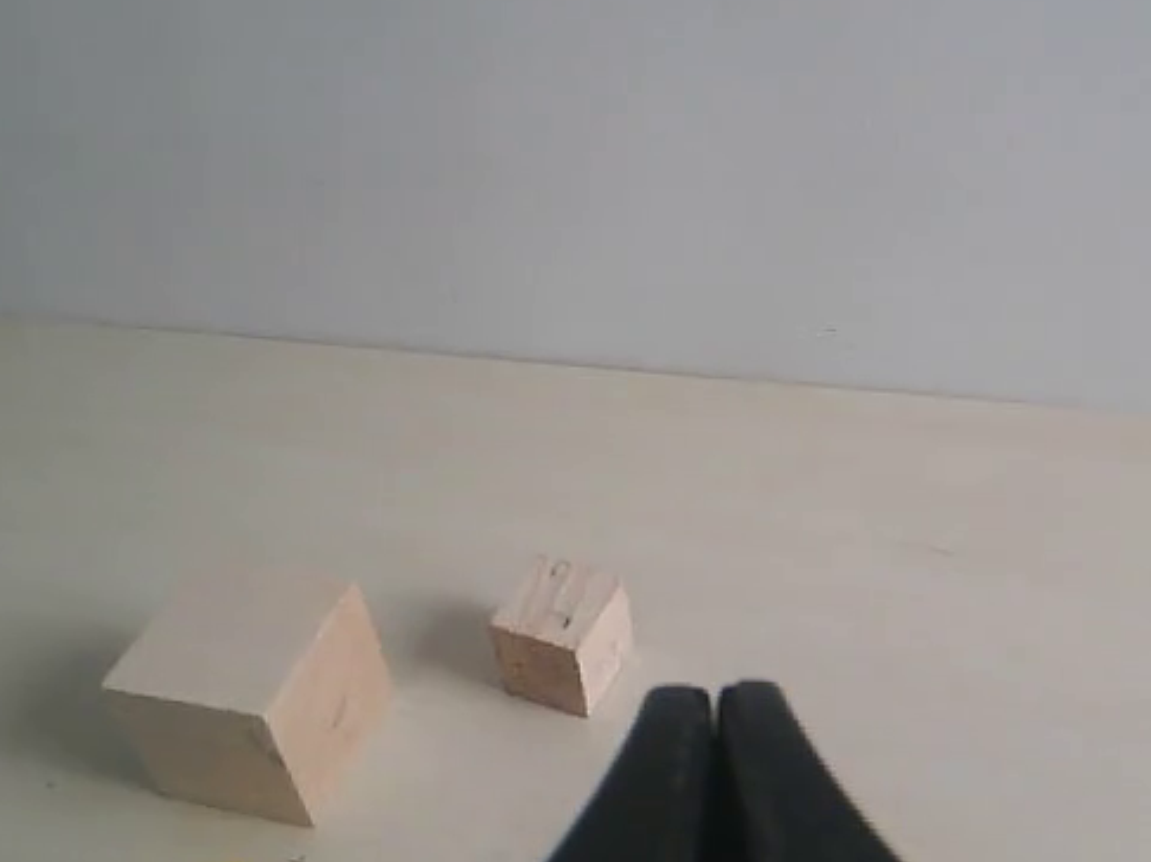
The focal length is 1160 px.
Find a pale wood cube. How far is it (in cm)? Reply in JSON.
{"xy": [254, 687], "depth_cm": 48.4}
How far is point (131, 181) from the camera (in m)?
0.782
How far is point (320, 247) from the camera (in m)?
0.781
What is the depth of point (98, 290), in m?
0.857
